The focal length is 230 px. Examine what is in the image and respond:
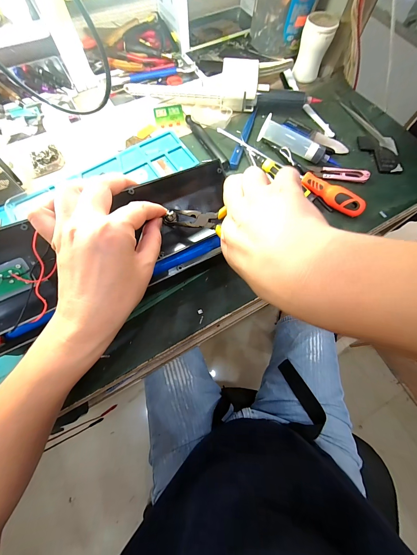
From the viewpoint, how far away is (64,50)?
38.5cm

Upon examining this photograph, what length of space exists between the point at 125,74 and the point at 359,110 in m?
0.44

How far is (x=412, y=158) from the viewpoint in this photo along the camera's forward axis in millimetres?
392

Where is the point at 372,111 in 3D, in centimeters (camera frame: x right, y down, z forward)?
(30.1, -30.5, 43.1)

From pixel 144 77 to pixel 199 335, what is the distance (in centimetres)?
50.2

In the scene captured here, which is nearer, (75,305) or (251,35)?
(75,305)

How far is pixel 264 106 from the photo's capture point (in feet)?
1.40

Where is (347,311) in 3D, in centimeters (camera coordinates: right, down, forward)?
(6.9, 1.7, 11.7)

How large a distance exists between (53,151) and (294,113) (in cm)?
42.0

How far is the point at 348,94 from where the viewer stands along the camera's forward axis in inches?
17.67

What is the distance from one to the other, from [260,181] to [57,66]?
21.14 inches

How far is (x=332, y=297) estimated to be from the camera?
0.12 m

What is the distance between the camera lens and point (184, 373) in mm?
500

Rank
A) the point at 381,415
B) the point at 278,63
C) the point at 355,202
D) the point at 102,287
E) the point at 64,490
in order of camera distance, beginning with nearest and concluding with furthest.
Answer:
the point at 102,287
the point at 355,202
the point at 278,63
the point at 64,490
the point at 381,415

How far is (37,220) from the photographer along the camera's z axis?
195 millimetres

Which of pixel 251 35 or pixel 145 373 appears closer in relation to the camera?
pixel 145 373

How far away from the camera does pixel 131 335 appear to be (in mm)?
288

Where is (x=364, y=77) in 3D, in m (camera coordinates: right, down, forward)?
(0.443, -0.568, 0.665)

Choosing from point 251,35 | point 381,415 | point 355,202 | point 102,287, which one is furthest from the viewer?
point 381,415

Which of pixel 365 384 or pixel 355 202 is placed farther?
pixel 365 384

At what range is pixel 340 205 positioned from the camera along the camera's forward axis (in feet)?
1.11

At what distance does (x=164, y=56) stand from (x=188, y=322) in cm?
50.0

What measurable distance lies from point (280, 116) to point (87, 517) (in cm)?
130.8
